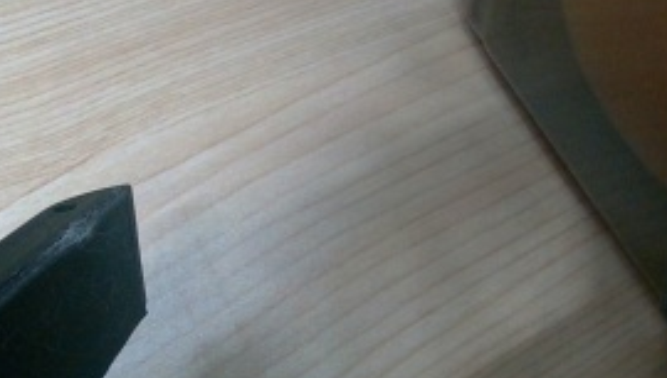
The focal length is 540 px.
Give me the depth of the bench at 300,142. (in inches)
5.6

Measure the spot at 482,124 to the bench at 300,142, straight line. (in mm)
50

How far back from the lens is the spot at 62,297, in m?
0.071

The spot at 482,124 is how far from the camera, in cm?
14.5

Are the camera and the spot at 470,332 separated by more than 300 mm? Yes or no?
no

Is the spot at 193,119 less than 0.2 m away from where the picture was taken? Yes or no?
yes

